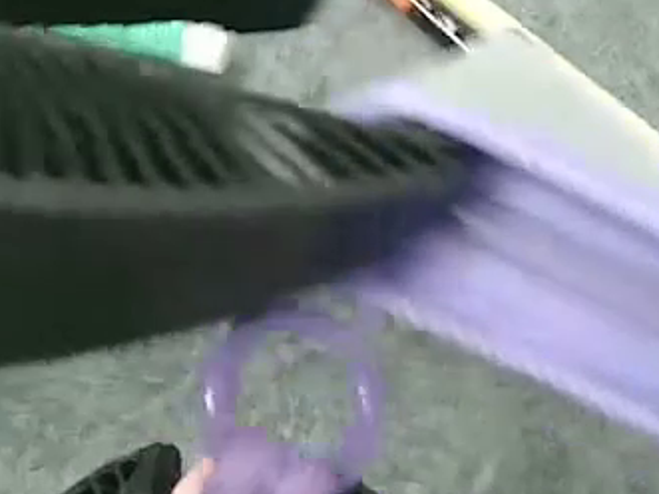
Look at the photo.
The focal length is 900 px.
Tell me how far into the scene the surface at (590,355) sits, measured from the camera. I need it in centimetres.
10.8 centimetres
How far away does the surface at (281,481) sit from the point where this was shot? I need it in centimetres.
11.1 centimetres
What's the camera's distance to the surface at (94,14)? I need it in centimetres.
11.6 centimetres
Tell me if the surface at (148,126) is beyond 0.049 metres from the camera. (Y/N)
Y
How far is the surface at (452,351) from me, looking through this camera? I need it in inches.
11.3 inches
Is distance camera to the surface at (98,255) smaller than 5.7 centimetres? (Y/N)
N
